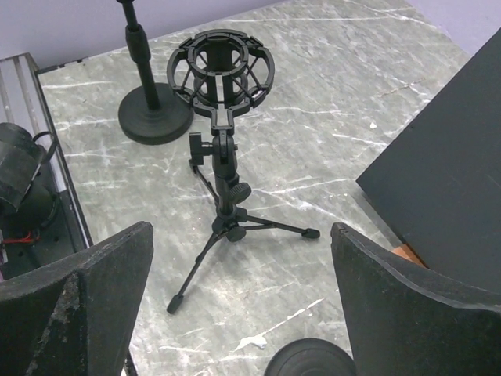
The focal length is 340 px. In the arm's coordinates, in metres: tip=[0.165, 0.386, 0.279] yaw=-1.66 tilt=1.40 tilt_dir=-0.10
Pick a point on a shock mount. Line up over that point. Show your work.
Shock mount: at (218, 52)
Going straight down, the gripper lands at: (239, 323)
Error right in the image ≈ -0.023 m
Error up in the image ≈ 0.199 m
Image right, in the arm's axes = (cos(yaw), sin(yaw)) = (cos(-1.66), sin(-1.66)) = (-0.089, -0.996)
Image up, in the arm's axes = (-sin(yaw), cos(yaw)) = (0.996, -0.089)
Move = error right × image right + error up × image up = -0.023 × (-0.089, -0.996) + 0.199 × (0.996, -0.089) = (0.200, 0.005) m
Target = tip + move = (0.165, 0.386) + (0.200, 0.005) = (0.365, 0.391) m
Distance to move = √(0.200² + 0.005²) = 0.200 m
Lined up already (within 0.02 m)? 0.200 ≥ 0.02, so no
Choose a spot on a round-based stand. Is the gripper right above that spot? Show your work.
Round-based stand: at (153, 127)
Going straight down, the gripper lands at: (239, 323)
Error right in the image ≈ -0.127 m
Error up in the image ≈ 0.258 m
Image right, in the arm's axes = (cos(yaw), sin(yaw)) = (cos(-1.66), sin(-1.66)) = (-0.089, -0.996)
Image up, in the arm's axes = (-sin(yaw), cos(yaw)) = (0.996, -0.089)
Move = error right × image right + error up × image up = -0.127 × (-0.089, -0.996) + 0.258 × (0.996, -0.089) = (0.268, 0.104) m
Target = tip + move = (0.165, 0.386) + (0.268, 0.104) = (0.433, 0.490) m
Distance to move = √(0.268² + 0.104²) = 0.287 m
Lined up (within 0.02 m)? 0.287 ≥ 0.02, so no
